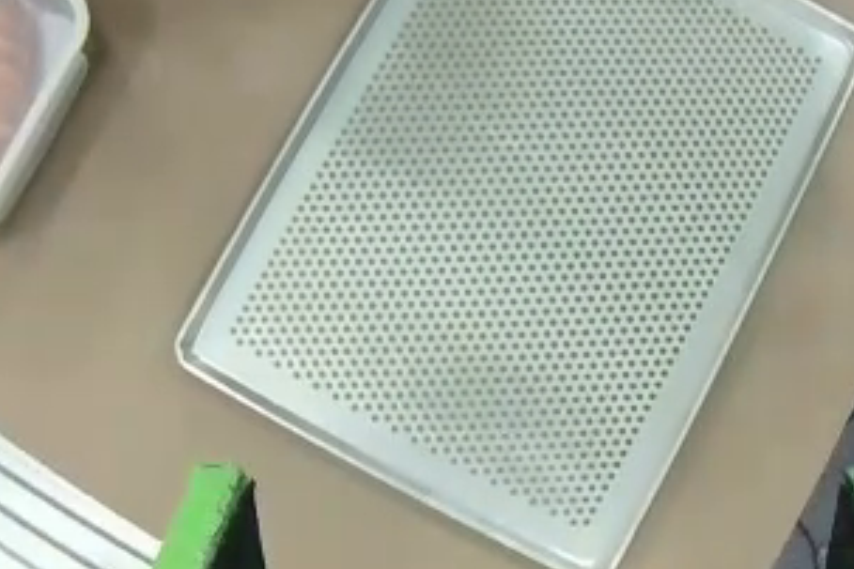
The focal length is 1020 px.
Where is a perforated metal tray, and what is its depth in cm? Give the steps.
Pixel: (497, 257)
Endpoints: (320, 94), (738, 316)
Size in the image = sqrt((738 - 320)^2 + (316 - 94)^2) = 473 px
Real size ≈ 30.5 cm
Distance from the camera = focal length * real size / size in the image = 1020 * 30.5 / 473 = 65.8 cm
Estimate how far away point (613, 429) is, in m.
0.627
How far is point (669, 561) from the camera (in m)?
0.618
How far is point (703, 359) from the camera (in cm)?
63.5
